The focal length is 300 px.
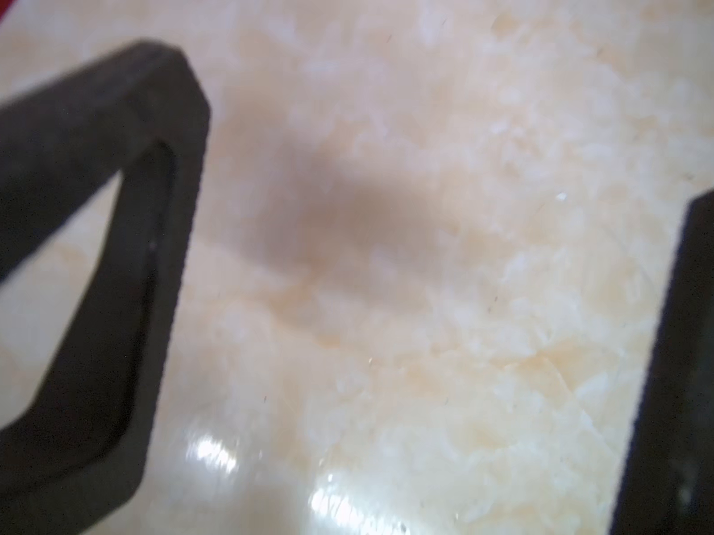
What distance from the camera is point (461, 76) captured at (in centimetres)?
21.4

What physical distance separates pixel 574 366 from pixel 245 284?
0.671 ft

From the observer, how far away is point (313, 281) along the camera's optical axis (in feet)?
0.59

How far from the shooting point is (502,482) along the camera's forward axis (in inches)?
6.93

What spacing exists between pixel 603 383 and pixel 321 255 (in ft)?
0.61

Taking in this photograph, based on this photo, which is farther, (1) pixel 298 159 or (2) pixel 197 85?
(1) pixel 298 159

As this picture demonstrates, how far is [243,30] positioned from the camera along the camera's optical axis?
200 millimetres

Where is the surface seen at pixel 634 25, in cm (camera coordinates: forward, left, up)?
(23.4, -20.6, 17.0)

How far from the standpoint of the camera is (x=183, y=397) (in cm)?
16.1

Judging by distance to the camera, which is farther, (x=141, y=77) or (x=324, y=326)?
(x=324, y=326)

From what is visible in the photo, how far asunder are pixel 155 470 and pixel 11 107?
0.17 meters

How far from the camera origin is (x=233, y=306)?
0.17 meters

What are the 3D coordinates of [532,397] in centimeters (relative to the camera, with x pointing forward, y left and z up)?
(18.6, -10.3, -7.3)

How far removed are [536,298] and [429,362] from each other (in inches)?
3.10

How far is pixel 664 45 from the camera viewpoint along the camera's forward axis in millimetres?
234

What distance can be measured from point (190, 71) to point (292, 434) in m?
0.16

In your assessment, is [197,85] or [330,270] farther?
[330,270]

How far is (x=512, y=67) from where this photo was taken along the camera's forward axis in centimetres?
21.9

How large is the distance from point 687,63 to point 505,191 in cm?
17.1

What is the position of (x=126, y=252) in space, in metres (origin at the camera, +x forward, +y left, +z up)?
(0.064, 0.052, 0.003)

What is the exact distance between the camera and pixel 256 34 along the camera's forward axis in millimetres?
200
